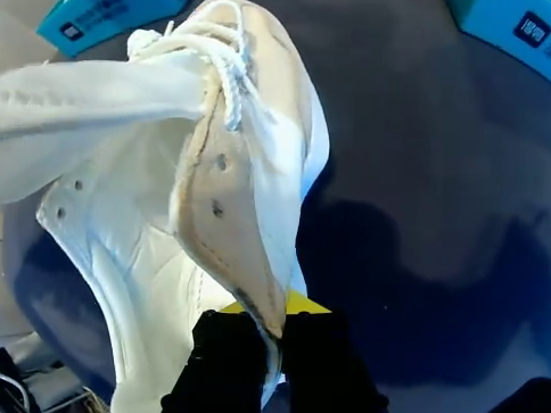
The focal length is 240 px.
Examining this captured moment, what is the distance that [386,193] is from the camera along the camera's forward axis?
184mm

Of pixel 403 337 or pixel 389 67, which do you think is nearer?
pixel 403 337

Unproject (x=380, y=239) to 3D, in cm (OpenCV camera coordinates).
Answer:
(8.6, 2.7, 18.1)

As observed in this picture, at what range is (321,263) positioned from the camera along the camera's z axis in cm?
18.8

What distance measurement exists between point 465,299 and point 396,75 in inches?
8.93

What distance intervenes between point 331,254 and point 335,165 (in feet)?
0.241

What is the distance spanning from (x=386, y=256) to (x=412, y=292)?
0.042 m

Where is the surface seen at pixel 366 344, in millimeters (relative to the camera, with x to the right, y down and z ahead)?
(78, 120, 172)

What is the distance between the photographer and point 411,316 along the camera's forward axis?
0.167 m

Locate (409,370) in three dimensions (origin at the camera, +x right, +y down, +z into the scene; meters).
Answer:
(0.125, 0.155, 0.160)

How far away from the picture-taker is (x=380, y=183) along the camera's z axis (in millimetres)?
186

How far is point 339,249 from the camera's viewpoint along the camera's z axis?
0.187 m

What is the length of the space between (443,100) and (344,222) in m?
0.164

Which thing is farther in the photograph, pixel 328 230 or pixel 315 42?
pixel 315 42

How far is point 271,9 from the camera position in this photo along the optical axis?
22.8 centimetres

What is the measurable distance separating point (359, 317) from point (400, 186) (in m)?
0.116

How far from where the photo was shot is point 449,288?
0.534ft

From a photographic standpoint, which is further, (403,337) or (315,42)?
(315,42)

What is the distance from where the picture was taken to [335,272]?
18.5cm

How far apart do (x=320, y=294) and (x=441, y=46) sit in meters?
0.306

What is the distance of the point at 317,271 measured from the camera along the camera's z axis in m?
0.188
